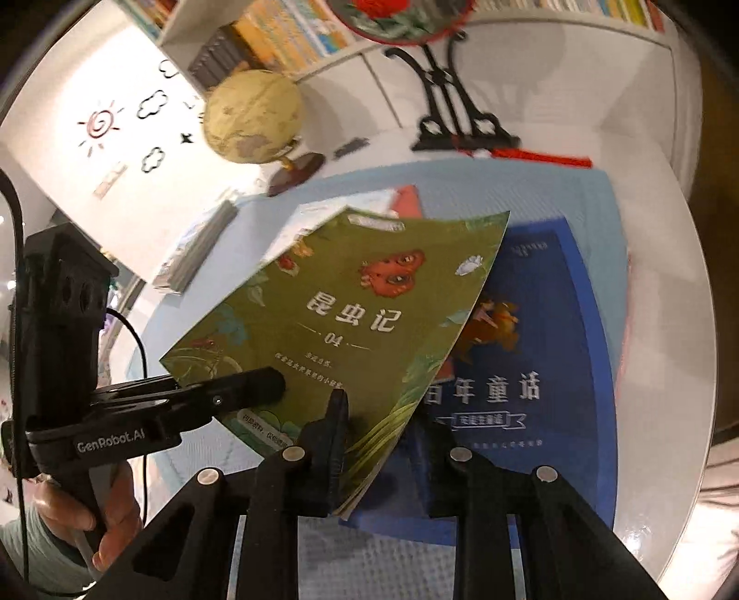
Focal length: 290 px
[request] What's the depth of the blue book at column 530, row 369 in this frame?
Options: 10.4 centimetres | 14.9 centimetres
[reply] 14.9 centimetres
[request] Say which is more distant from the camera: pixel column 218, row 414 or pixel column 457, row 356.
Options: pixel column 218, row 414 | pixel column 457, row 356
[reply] pixel column 457, row 356
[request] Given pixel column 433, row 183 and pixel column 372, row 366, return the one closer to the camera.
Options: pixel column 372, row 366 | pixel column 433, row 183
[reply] pixel column 372, row 366
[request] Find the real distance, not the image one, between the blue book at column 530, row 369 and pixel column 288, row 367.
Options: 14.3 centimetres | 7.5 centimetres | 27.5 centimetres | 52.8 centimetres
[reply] 14.3 centimetres
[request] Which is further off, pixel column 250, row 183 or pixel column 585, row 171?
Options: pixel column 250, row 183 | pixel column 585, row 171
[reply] pixel column 250, row 183
